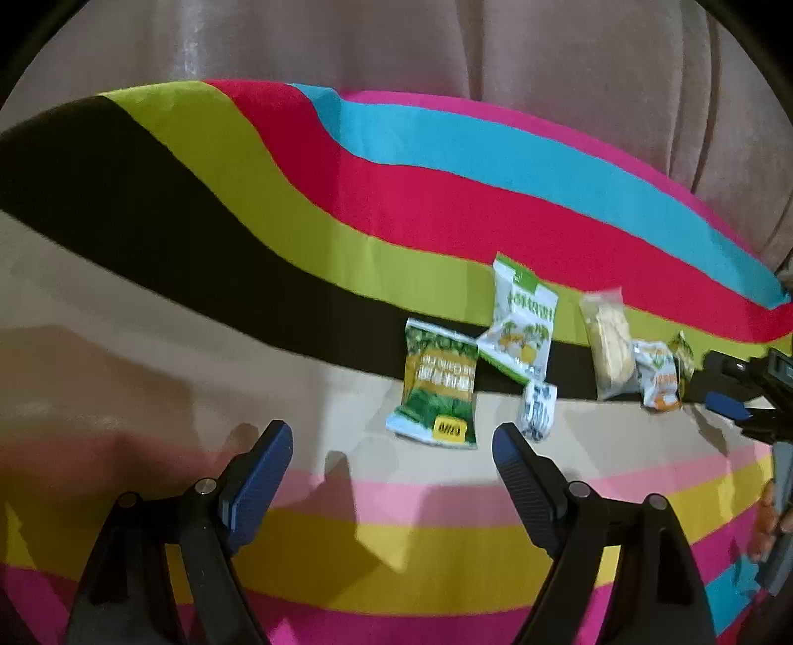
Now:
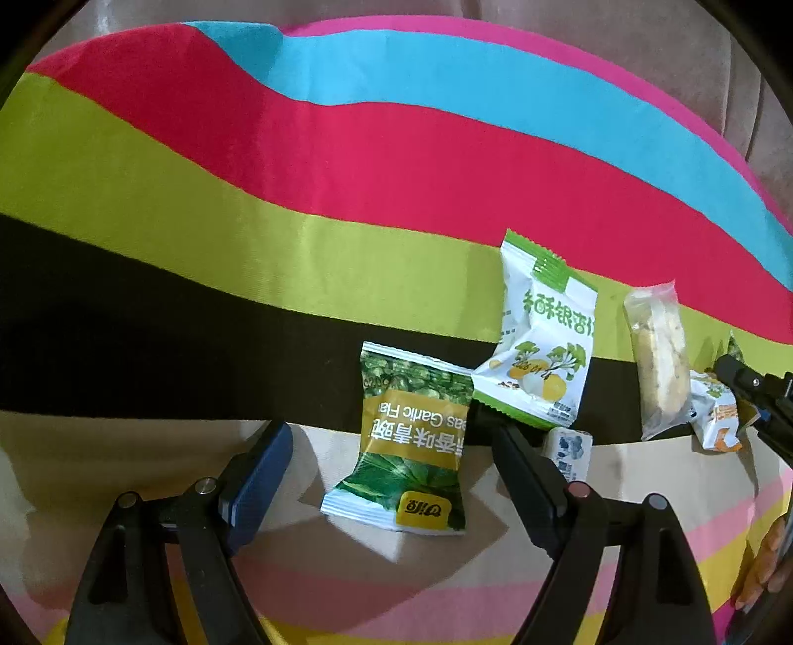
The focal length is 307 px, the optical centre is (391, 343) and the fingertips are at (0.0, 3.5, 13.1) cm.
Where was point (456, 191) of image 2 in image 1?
[463, 228]
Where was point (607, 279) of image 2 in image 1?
[566, 287]
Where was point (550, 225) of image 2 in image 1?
[525, 252]
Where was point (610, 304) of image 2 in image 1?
[569, 304]
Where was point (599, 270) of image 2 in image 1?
[560, 281]
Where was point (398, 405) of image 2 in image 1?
[434, 358]
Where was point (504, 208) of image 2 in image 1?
[496, 238]
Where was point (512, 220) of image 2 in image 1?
[501, 246]
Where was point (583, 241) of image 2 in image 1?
[548, 262]
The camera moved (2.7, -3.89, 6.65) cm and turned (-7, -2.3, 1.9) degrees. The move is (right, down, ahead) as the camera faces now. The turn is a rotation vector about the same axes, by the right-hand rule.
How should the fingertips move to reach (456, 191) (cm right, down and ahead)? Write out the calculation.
Same point in image 1: (463, 228)
Lens distortion: large, but it mostly cancels out here
Corrected for the turn = (463, 228) rotated by (7, 2.3, -1.9) degrees = (476, 179)
Shift in x = 476 - 456 = 20 px
Pixels from centre = 476 - 391 = 85 px
Depth = (focal length × move right - pixels from centre × move ahead) / shift = (307 × 2.7 - 85 × 6.65) / 20 = (828.9 - 565.25) / 20 = 263.65 / 20 = 13.2 cm
Right of the camera ≈ 3.1 cm
Down from the camera ≈ -7.3 cm
From the fingertips = (right, down, depth) - fingertips = (3.1, -7.3, 13.2) - (0.0, 3.5, 13.1) = (3.1, -10.8, 0.1) cm
Would the fingertips close on that exact spot? no
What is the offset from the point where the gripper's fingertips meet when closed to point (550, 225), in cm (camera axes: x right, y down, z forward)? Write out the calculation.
Same point in image 1: (525, 252)
Lens distortion: too large to triangulate
Depth by eye ≈ 13.9 cm
Right of the camera ≈ 8.5 cm
Down from the camera ≈ -6.3 cm
From the fingertips = (right, down, depth) - fingertips = (8.5, -6.3, 13.9) - (0.0, 3.5, 13.1) = (8.5, -9.8, 0.8) cm
Would the fingertips close on that exact spot? no
